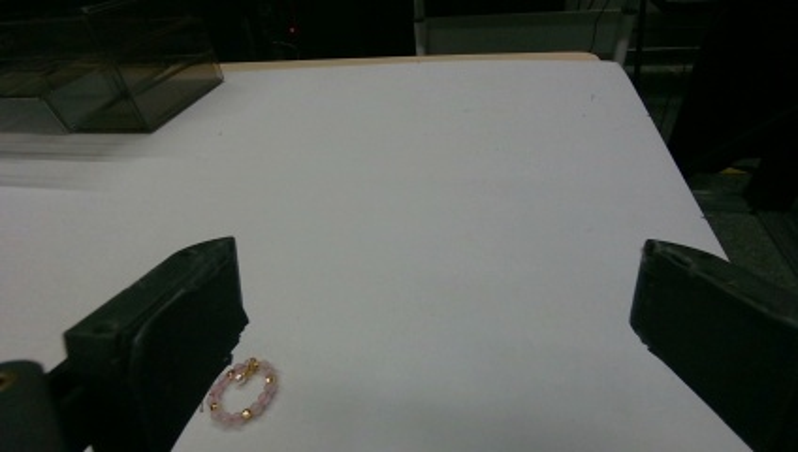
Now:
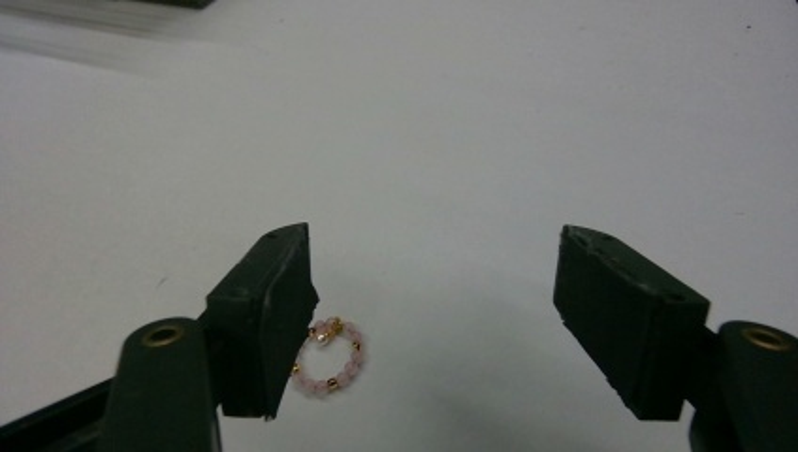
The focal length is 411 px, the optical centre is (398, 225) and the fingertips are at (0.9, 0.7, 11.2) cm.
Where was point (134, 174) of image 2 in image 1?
[79, 270]
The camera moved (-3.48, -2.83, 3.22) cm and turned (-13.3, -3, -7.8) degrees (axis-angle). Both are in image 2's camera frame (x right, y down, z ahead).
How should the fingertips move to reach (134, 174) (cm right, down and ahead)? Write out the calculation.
In image 1: (79, 270)
Lens distortion: small
Corrected for the turn = (79, 270) rotated by (13.3, 3, 7.8) degrees = (112, 133)
Disparity in y = 133 - 174 = -41 px
Pixels from centre = 133 - 225 = -92 px
Depth = (focal length * move down - pixels from centre * move ahead) / disparity = (411 * (-2.83) - (-92) * 3.22) / (-41) = (-1163.13 - (-296.24)) / (-41) = -866.89 / (-41) = 21.1 cm
Right of the camera: about -13.7 cm
Down from the camera: about -2.7 cm
Offset = (right, down, depth) - fingertips = (-13.7, -2.7, 21.1) - (0.9, 0.7, 11.2) = (-14.6, -3.4, 9.9) cm
Would closing now pinch that exact spot? no
